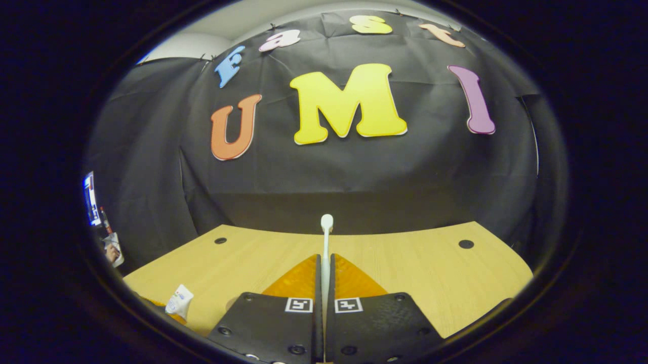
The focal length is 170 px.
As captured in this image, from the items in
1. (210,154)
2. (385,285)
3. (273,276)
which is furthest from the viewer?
(210,154)

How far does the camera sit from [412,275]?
272 millimetres

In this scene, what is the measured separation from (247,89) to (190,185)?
0.627 metres

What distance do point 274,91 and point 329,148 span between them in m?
0.366

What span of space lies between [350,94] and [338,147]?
0.208 metres

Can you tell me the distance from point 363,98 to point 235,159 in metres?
0.533

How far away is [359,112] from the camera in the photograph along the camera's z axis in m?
0.437

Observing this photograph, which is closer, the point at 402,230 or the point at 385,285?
the point at 385,285

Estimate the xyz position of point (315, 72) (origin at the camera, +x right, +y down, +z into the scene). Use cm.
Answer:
(-4.0, -47.9, 45.4)

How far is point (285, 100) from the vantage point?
500 millimetres

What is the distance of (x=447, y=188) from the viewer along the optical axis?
1.284 feet

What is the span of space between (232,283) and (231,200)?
0.404 m

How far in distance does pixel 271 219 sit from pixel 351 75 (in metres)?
0.642

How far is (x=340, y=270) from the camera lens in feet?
0.360

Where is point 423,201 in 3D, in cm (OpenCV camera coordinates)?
(29.6, 5.3, 42.3)

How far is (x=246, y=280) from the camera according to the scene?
0.297 m

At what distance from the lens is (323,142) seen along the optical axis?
0.477m

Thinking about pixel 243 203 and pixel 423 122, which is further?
pixel 243 203

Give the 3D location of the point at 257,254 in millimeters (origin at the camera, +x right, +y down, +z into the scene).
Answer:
(-207, 233, 420)

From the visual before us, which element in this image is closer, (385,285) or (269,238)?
(385,285)

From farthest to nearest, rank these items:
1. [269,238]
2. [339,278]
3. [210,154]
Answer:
1. [210,154]
2. [269,238]
3. [339,278]

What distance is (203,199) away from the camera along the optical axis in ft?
2.128

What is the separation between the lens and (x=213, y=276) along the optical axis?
290mm
